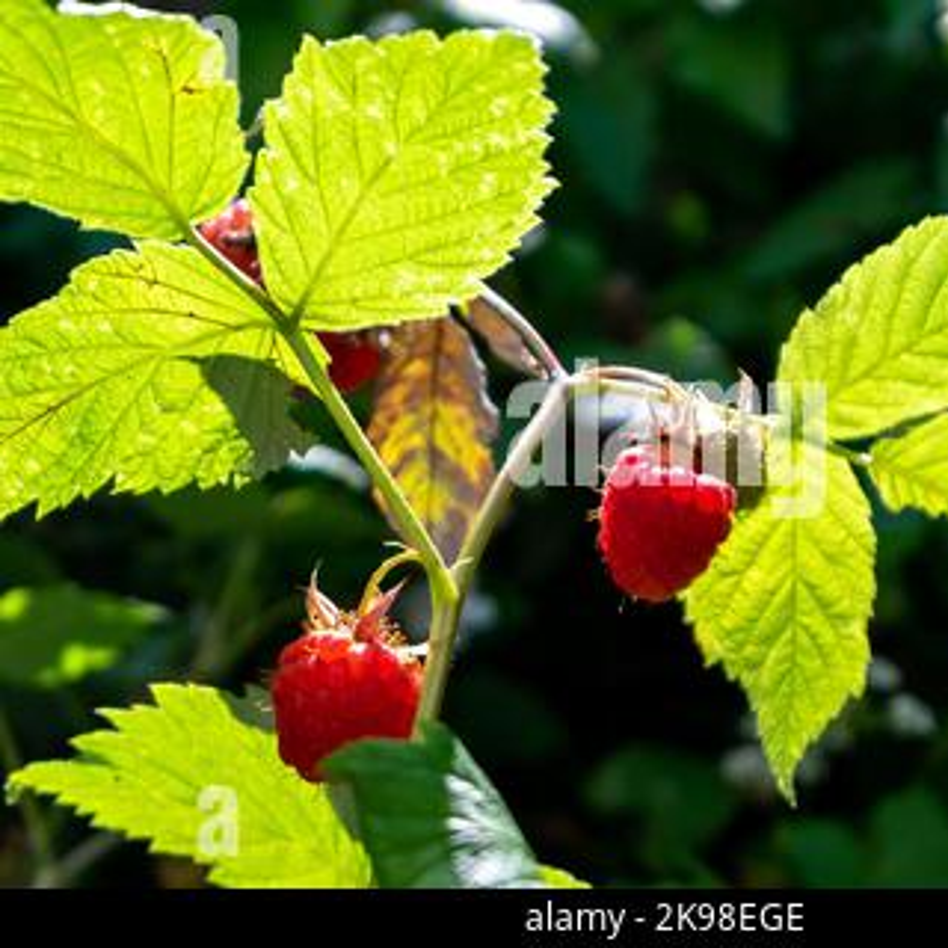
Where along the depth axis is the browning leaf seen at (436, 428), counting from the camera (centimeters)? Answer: 44.1
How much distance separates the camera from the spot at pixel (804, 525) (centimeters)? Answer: 39.5
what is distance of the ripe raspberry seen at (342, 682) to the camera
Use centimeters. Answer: 36.4
